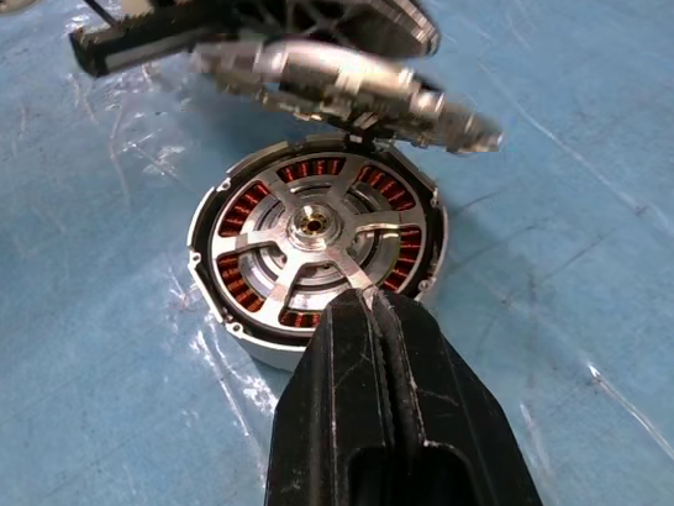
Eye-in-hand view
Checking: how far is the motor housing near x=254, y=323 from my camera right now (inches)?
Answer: 6.2 in.
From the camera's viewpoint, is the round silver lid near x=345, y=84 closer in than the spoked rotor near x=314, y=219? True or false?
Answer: True.
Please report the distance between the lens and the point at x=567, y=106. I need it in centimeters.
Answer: 23.4 cm.
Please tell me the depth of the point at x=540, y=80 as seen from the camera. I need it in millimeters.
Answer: 246 mm.
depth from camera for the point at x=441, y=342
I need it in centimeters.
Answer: 7.7 cm.
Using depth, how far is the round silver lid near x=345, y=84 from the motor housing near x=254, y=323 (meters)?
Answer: 0.082 m.
